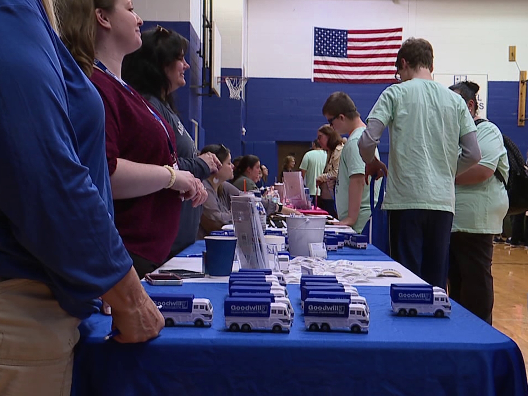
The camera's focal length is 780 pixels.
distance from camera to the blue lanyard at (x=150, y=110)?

2.06 m.

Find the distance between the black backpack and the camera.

3.66 m.

